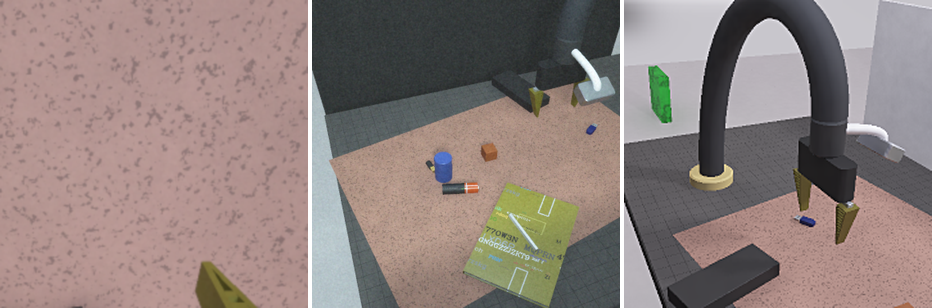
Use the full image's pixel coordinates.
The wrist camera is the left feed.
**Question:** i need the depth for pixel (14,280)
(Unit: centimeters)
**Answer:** Around 19.7 centimeters.

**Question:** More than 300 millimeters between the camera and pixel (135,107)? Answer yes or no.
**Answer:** No.

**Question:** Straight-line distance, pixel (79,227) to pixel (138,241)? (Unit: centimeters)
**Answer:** Around 3.3 centimeters.

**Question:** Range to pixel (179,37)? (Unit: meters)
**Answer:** Around 0.164 meters.

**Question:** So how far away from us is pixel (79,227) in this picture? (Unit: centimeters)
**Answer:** Around 19.1 centimeters.

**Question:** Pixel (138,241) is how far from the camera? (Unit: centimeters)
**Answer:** Around 20.2 centimeters.

